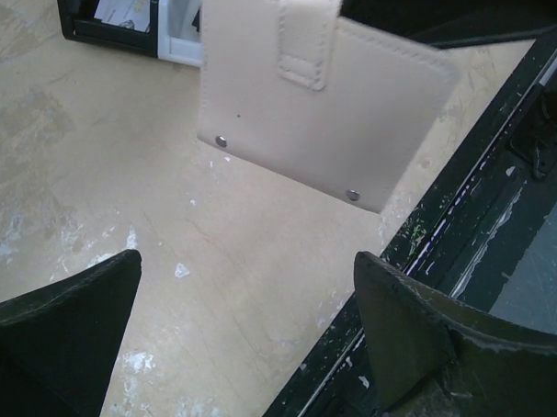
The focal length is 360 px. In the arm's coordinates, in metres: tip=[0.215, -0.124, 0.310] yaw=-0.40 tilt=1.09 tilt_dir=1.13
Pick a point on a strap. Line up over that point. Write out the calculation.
Strap: at (311, 8)
Spot straight below the gripper: (240, 283)
Gap right in the picture ≈ 0.018 m
Gap up in the picture ≈ 0.077 m
Picture right, in the arm's axes = (cos(yaw), sin(yaw)) = (cos(-0.40), sin(-0.40)) = (0.921, -0.389)
Picture up, in the arm's axes = (-sin(yaw), cos(yaw)) = (0.389, 0.921)
Move = gap right × picture right + gap up × picture up = 0.018 × (0.921, -0.389) + 0.077 × (0.389, 0.921) = (0.047, 0.064) m
Goal = tip + move = (0.215, -0.124) + (0.047, 0.064) = (0.262, -0.060) m
Length of the move = √(0.047² + 0.064²) = 0.079 m
Lined up before moving (within 0.02 m)? 0.079 ≥ 0.02, so no
